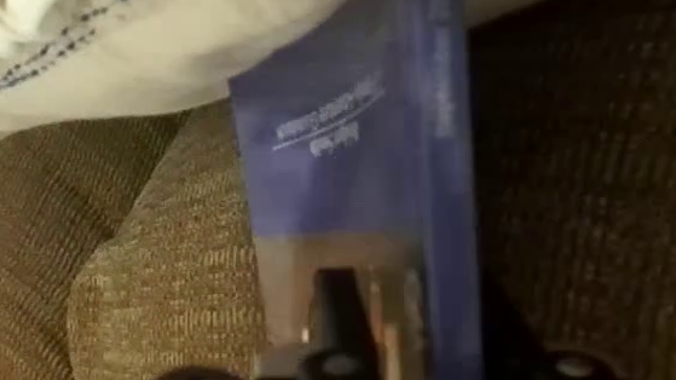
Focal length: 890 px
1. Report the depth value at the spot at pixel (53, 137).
49.2 centimetres
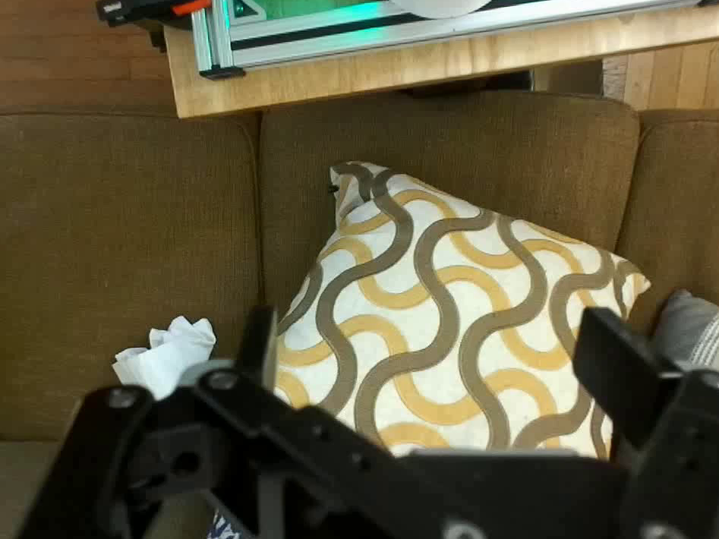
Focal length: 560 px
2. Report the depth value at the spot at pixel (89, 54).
129.4 centimetres
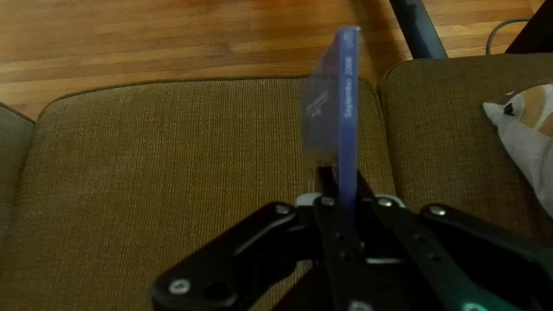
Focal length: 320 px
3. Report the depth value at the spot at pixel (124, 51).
114.0 centimetres
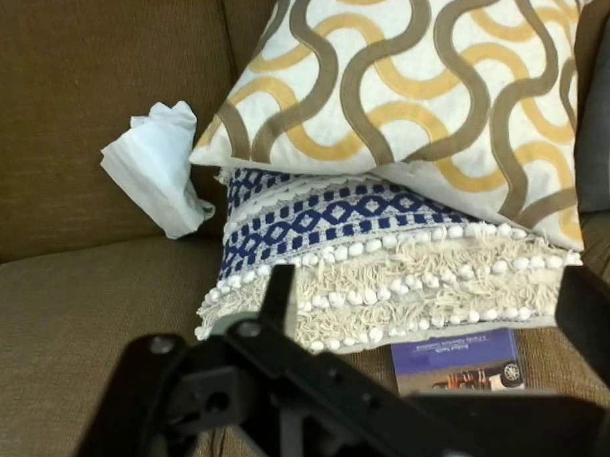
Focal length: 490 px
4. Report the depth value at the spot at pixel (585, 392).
59.9 centimetres
